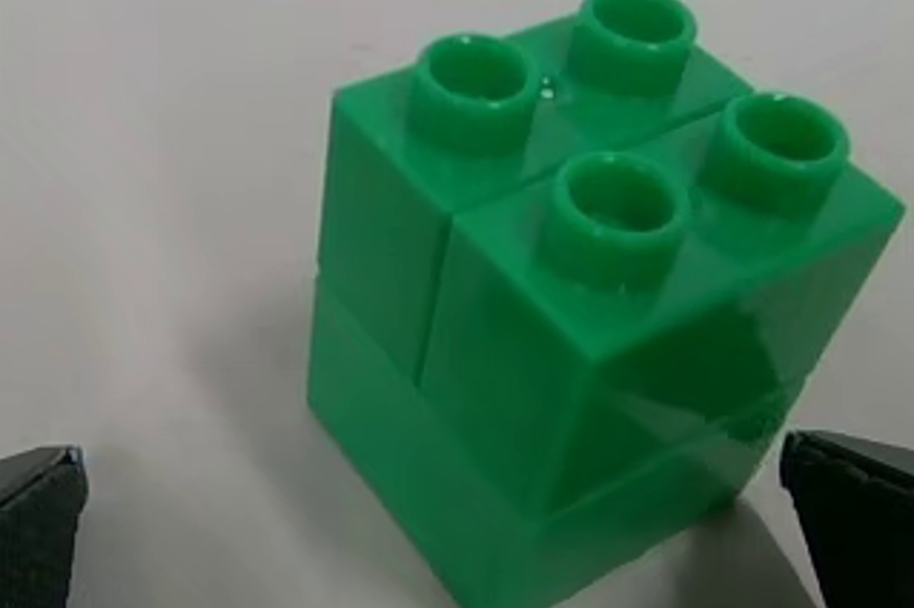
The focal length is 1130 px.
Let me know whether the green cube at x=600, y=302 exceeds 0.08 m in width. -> no
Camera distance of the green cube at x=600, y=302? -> 0.075 m or so.
